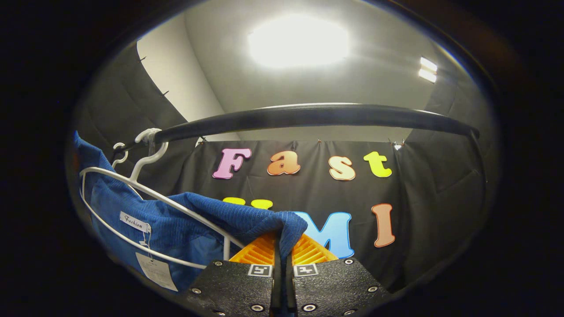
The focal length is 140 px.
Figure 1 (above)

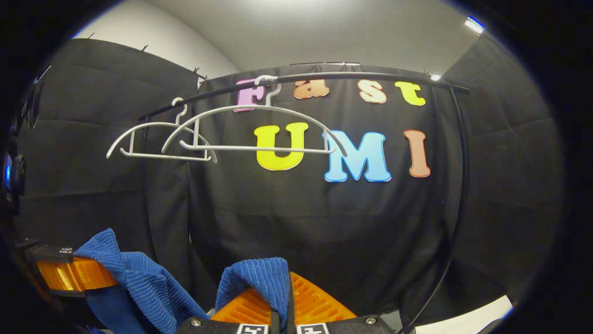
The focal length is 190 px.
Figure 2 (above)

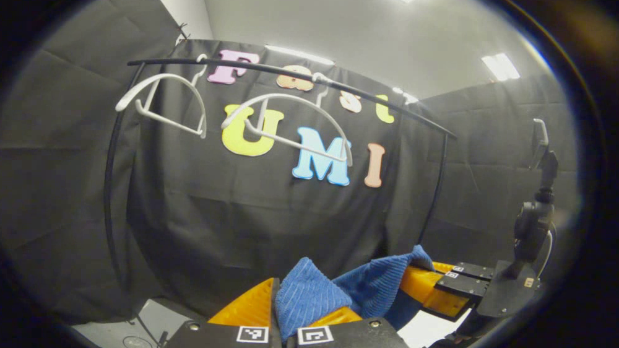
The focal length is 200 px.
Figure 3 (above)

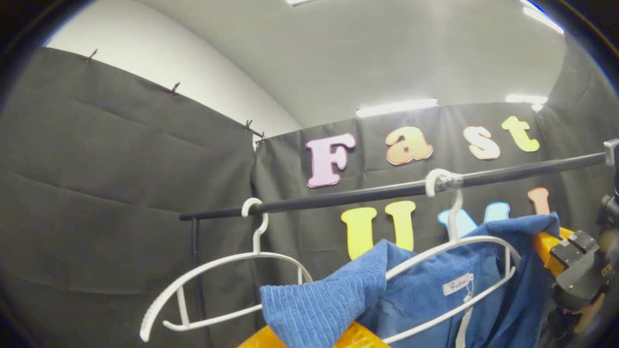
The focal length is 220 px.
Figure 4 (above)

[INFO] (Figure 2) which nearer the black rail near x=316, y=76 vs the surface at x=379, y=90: black rail near x=316, y=76
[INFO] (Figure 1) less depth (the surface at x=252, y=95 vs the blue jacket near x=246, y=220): blue jacket near x=246, y=220
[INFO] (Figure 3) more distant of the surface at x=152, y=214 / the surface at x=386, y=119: surface at x=386, y=119
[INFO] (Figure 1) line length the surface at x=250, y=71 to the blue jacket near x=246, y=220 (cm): 202.7
